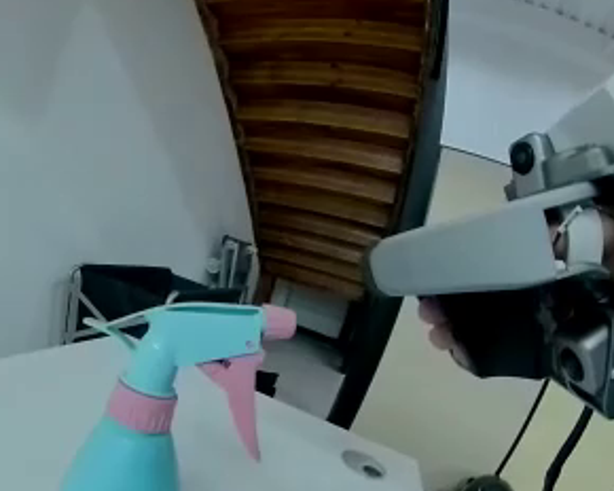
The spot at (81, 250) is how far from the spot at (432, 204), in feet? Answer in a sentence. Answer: As the crow flies, the spot at (432, 204) to the spot at (81, 250) is 5.6 feet.
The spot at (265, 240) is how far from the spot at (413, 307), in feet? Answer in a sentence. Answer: As the crow flies, the spot at (413, 307) to the spot at (265, 240) is 6.5 feet.
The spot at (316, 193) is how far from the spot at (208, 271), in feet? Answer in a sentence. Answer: As the crow flies, the spot at (208, 271) to the spot at (316, 193) is 3.6 feet.
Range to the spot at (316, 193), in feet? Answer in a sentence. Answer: The distance from the camera to the spot at (316, 193) is 9.4 feet.
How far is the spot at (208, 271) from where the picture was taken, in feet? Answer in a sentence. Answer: From the lens, the spot at (208, 271) is about 8.0 feet away.
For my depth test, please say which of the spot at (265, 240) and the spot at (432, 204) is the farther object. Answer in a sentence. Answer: Checking the spot at (265, 240) against the spot at (432, 204), the farther from the camera turns out to be the spot at (265, 240).
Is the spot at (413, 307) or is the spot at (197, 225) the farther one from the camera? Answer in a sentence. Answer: Given the spot at (413, 307) and the spot at (197, 225), the farther one from the lens is the spot at (197, 225).
